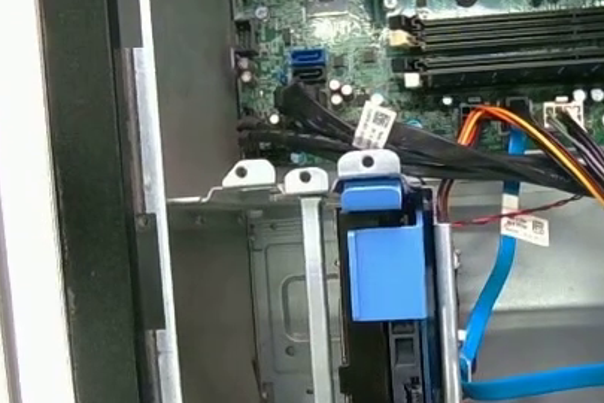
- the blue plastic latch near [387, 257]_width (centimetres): 2.2
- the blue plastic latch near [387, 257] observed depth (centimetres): 16.8
